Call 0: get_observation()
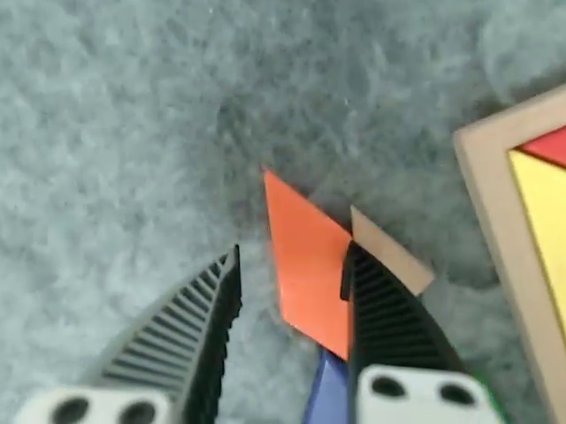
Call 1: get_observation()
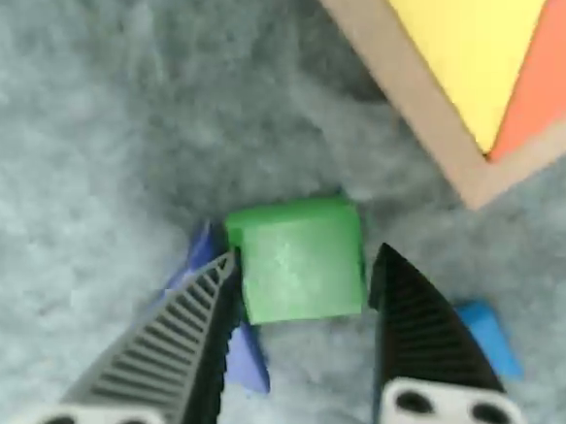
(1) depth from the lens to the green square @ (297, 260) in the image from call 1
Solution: 129 millimeters
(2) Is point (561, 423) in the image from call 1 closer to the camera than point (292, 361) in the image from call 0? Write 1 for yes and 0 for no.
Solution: 0
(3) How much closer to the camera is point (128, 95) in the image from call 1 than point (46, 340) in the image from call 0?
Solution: 44 millimeters
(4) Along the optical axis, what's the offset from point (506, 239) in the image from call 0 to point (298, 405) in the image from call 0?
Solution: 32 millimeters
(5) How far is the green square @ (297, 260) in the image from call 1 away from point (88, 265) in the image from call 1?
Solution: 65 millimeters
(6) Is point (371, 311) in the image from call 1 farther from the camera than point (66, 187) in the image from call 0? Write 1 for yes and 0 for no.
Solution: 1
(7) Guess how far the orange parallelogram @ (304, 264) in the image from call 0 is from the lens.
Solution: 125 millimeters
